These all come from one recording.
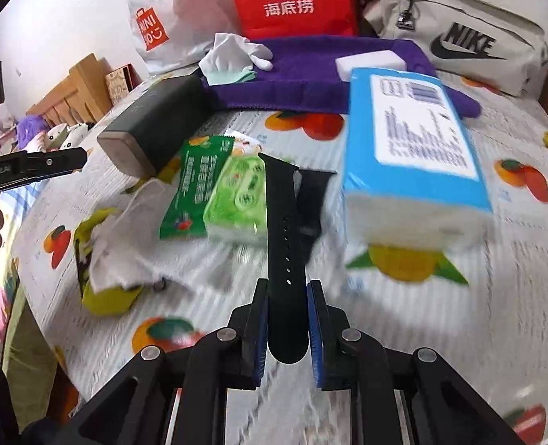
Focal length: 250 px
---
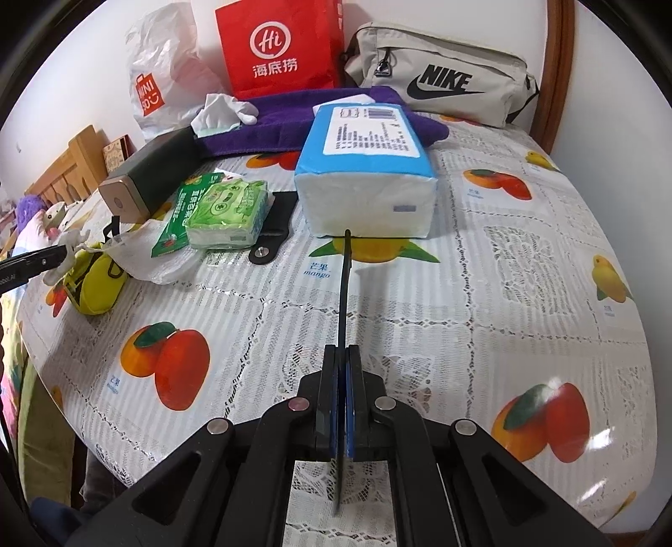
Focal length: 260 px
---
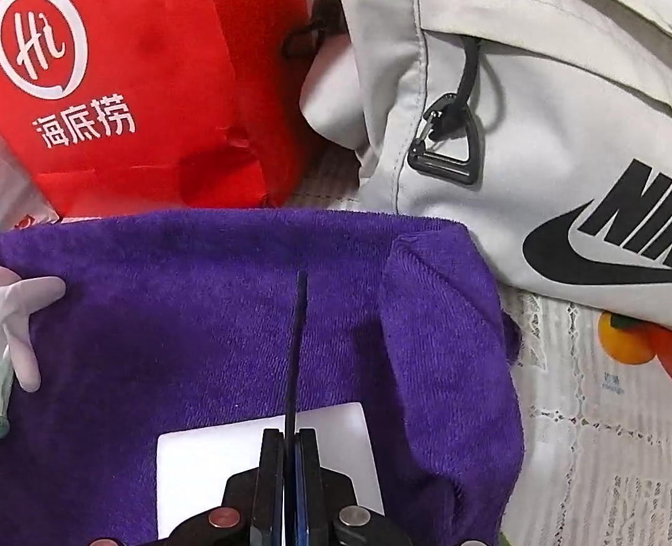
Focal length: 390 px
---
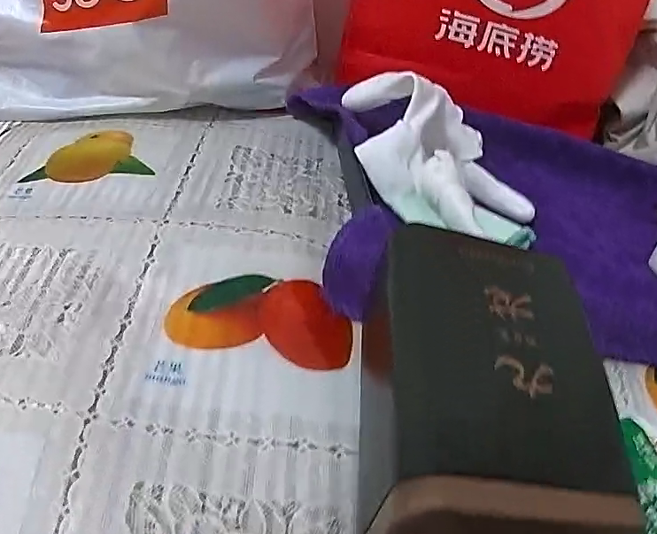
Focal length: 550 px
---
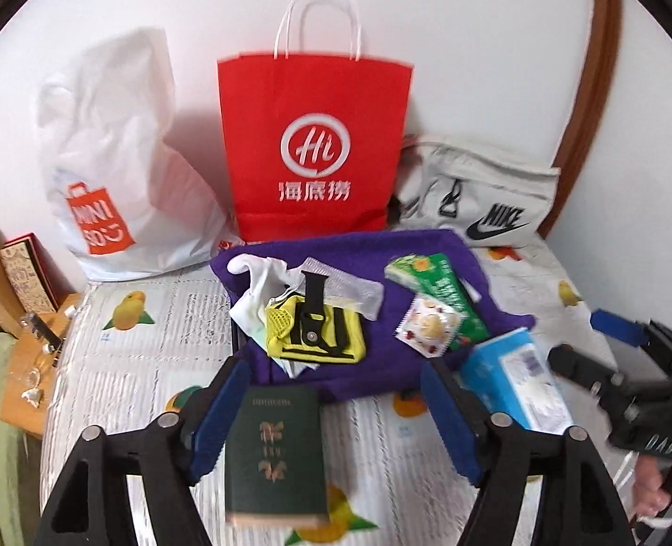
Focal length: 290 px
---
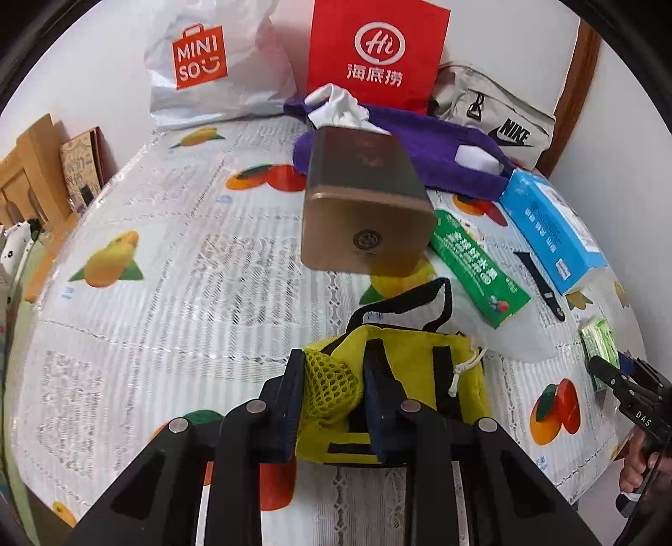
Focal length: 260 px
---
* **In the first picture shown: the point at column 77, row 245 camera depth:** 19 cm
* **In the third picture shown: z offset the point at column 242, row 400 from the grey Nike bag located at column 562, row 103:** 4 cm
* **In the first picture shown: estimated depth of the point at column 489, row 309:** 11 cm
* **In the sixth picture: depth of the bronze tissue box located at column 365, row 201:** 13 cm
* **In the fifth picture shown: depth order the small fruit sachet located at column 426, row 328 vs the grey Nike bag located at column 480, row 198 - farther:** The grey Nike bag
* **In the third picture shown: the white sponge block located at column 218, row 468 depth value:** 11 cm
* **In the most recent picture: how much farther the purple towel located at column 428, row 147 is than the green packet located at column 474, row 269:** 15 cm
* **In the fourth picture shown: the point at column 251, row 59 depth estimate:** 36 cm
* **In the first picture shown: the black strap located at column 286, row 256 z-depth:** 12 cm
